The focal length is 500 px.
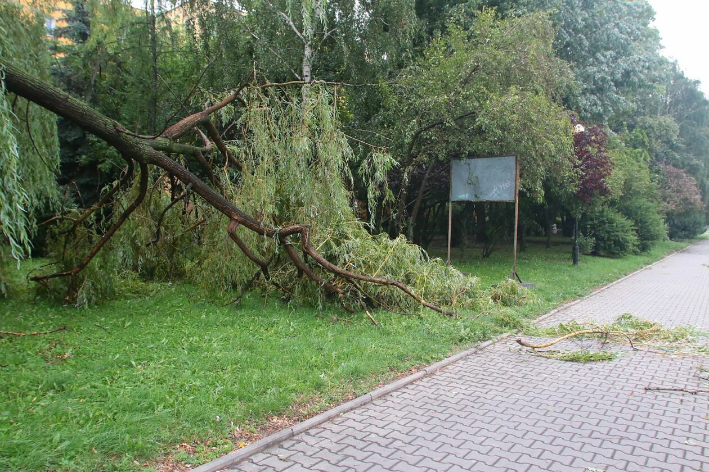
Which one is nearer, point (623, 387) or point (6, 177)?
point (6, 177)

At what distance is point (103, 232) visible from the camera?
9.18m

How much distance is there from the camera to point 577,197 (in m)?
18.8

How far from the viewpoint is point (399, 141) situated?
13.3 m

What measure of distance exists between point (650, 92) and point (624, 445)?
32468mm

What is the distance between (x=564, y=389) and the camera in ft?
18.6

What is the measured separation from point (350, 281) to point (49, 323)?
178 inches

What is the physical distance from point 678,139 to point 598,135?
97.2 ft

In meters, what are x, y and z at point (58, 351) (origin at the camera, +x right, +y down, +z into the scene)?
(-3.47, 1.36, 5.84)

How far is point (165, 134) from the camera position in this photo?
773 centimetres

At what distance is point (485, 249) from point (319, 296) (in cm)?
1305

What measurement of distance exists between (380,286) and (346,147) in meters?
2.56

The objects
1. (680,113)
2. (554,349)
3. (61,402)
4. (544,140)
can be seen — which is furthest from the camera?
(680,113)

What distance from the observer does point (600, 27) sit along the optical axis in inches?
840

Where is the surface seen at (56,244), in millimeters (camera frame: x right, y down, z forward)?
(-5193, 152, 8680)

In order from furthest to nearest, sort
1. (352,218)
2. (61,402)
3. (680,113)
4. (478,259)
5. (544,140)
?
1. (680,113)
2. (478,259)
3. (544,140)
4. (352,218)
5. (61,402)

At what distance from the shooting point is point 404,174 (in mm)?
13164

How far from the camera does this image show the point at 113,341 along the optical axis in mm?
6273

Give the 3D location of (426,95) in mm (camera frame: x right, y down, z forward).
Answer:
(1862, -3615, 12820)

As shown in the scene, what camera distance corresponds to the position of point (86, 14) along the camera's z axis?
18672 millimetres

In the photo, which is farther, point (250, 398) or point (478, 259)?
point (478, 259)

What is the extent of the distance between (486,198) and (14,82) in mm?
10025

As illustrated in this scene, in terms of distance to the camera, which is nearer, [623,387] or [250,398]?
[250,398]
